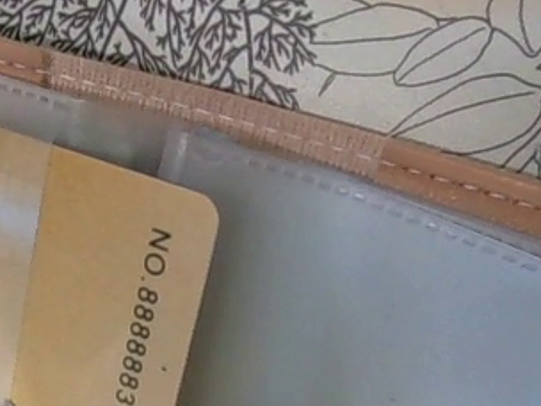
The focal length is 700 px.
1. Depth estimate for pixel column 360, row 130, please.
8.3 cm
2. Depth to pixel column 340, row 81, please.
8.4 cm
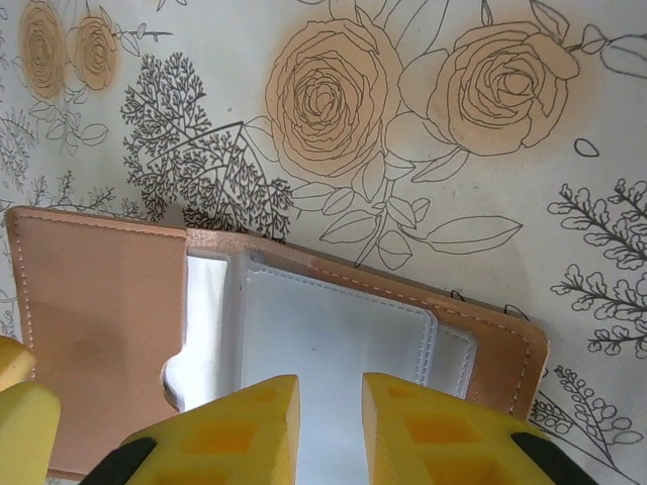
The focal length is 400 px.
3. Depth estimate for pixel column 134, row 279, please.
12.8 cm
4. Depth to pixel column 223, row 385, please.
13.2 cm
